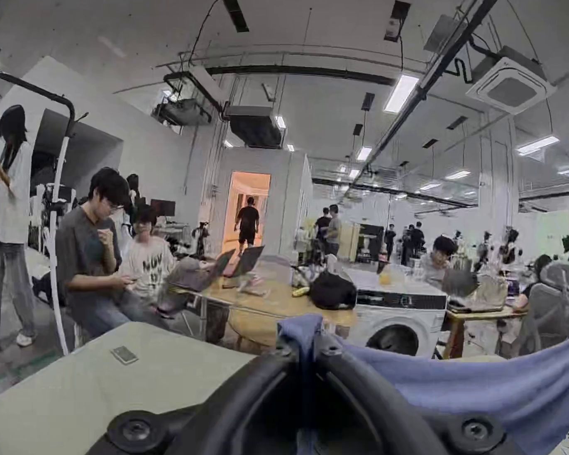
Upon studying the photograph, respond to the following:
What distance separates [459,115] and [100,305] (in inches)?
339.27

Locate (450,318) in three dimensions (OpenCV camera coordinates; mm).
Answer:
(1049, 584, 1183)

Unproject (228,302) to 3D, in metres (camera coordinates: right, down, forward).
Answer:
(-0.268, 0.356, 1.072)

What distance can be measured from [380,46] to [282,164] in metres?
3.879

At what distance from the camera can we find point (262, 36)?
419.6 cm

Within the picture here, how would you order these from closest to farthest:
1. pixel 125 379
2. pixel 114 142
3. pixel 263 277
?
pixel 125 379 → pixel 263 277 → pixel 114 142

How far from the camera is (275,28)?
3911 mm

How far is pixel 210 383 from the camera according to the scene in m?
0.680

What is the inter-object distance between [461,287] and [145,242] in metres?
2.399

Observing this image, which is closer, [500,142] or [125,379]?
[125,379]

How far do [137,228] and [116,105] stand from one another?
12.399 feet

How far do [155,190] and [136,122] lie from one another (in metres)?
1.594

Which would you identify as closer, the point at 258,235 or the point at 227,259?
the point at 227,259

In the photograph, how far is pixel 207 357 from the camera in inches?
33.28

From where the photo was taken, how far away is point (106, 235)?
1093 millimetres

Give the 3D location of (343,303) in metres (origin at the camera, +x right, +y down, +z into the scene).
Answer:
(0.307, 0.402, 1.178)

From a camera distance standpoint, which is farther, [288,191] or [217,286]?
[288,191]

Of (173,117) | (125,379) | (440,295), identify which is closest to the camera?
(125,379)

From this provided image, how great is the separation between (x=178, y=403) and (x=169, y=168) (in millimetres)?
5768

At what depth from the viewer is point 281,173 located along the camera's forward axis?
6276 mm

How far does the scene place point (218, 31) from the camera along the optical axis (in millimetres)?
4102

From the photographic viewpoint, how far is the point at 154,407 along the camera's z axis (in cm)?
48.5

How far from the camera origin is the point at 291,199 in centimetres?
629.1
